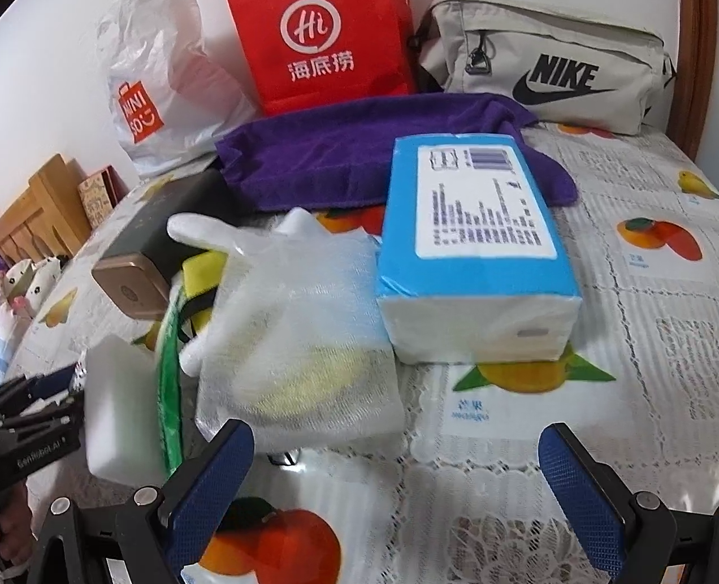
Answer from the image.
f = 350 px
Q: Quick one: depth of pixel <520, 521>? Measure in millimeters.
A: 111 mm from the camera.
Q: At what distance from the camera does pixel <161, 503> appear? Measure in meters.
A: 0.061 m, roughly.
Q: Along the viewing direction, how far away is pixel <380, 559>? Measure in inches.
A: 4.5 in.
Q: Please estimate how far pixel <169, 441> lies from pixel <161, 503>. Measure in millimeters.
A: I get 79 mm.
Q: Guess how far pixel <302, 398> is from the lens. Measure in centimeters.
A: Around 13.9 cm.
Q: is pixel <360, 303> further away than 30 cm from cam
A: No.
